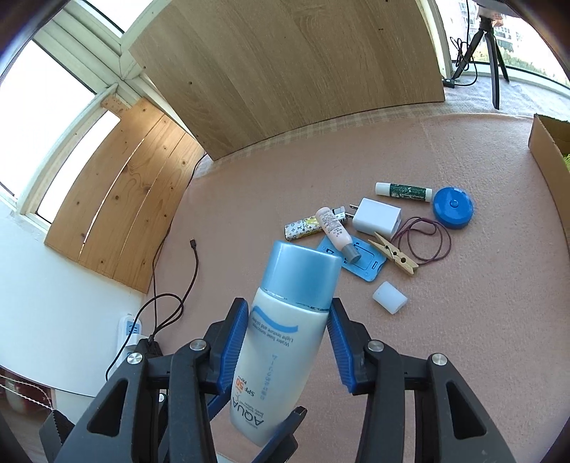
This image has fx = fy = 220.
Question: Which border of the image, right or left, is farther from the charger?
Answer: Left.

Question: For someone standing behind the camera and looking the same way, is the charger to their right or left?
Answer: Right.

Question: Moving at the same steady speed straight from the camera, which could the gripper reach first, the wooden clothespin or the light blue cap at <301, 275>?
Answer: The light blue cap.

